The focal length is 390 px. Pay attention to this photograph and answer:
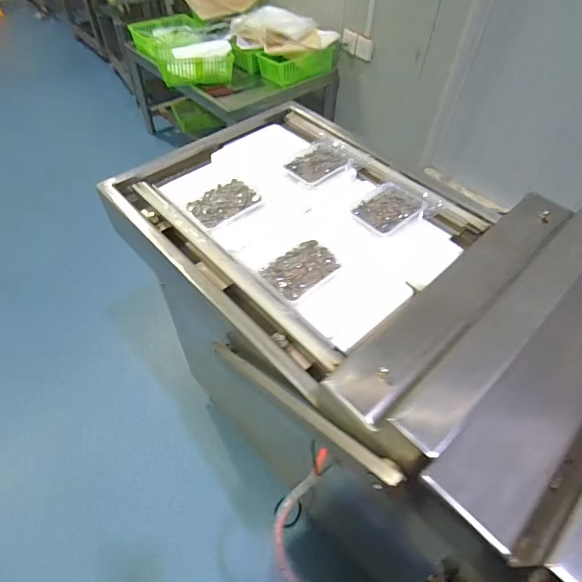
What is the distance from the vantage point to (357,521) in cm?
107.0

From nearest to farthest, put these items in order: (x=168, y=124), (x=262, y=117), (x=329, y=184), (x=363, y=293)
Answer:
(x=363, y=293), (x=329, y=184), (x=262, y=117), (x=168, y=124)

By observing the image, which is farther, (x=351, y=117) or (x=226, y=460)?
(x=351, y=117)

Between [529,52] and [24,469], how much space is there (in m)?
2.214

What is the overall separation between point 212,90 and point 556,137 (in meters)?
1.422

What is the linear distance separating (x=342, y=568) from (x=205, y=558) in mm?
393

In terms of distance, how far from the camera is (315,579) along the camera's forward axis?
107.6 cm

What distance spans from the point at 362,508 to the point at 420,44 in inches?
66.46

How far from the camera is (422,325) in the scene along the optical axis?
20.77 inches

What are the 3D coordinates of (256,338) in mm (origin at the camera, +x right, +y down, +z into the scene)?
(-55, 75, 613)

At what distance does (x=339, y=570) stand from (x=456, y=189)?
149.5 cm

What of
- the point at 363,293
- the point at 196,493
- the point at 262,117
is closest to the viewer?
the point at 363,293

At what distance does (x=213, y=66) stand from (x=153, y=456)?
161.2 cm

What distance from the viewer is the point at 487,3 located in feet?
4.393

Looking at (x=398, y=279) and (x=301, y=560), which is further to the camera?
(x=301, y=560)

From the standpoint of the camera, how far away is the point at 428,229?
815mm

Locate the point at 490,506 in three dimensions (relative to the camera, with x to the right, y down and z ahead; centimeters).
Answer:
(21.8, 23.7, 42.3)

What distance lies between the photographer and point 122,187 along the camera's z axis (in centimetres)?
88.3

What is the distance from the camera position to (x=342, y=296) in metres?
0.704

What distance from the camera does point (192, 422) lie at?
132.6cm

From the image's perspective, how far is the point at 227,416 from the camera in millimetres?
1306

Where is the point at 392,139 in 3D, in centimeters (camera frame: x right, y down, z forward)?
(48.3, -71.9, 183.2)

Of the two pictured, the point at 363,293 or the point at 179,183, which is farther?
the point at 179,183
